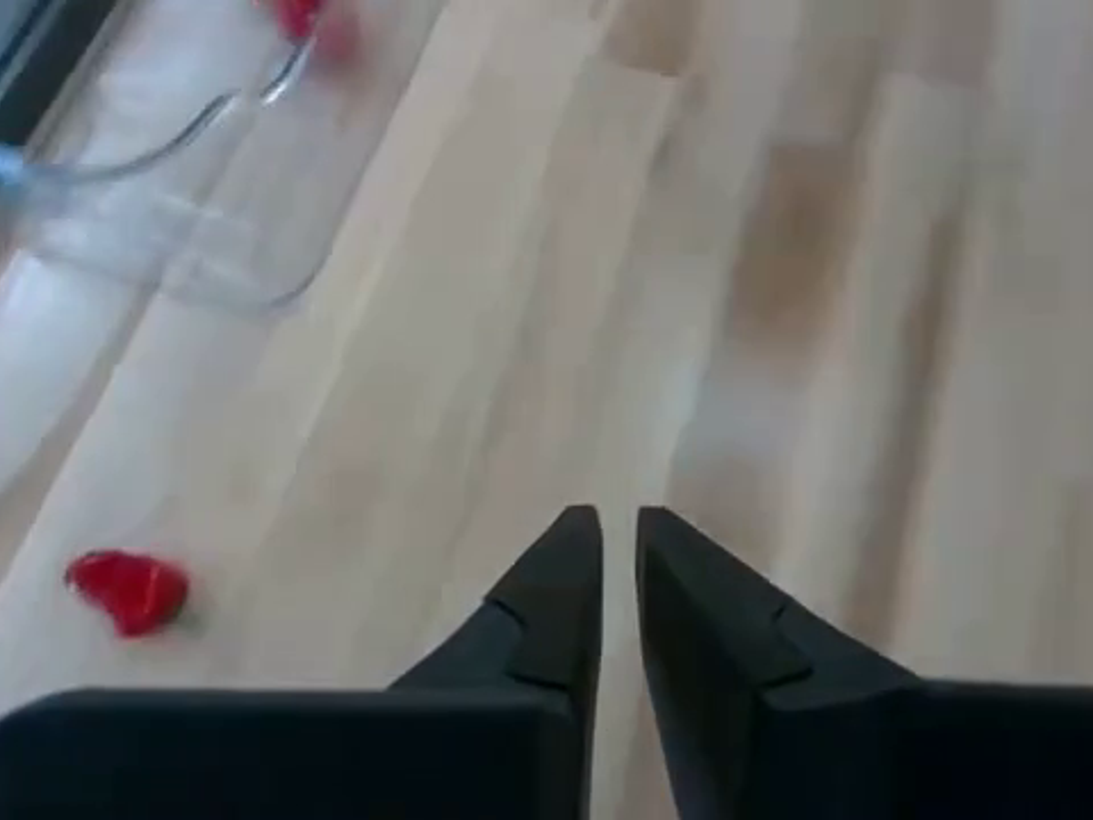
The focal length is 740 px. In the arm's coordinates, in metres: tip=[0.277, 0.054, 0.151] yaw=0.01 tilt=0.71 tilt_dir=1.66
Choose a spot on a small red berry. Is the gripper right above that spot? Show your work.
Small red berry: pixel (133, 584)
Spot straight below the gripper: (619, 628)
Gap right in the image ≈ -0.164 m
Gap up in the image ≈ 0.014 m
Image right, in the arm's axes = (cos(yaw), sin(yaw)) = (cos(0.01), sin(0.01)) = (1.000, 0.010)
Image up, in the arm's axes = (-sin(yaw), cos(yaw)) = (-0.010, 1.000)
Move = gap right × image right + gap up × image up = -0.164 × (1.000, 0.010) + 0.014 × (-0.010, 1.000) = (-0.164, 0.012) m
Goal = tip + move = (0.277, 0.054) + (-0.164, 0.012) = (0.113, 0.066) m
Length of the move = √((-0.164)² + 0.012²) = 0.164 m
Lined up (within 0.02 m)? 0.164 ≥ 0.02, so no
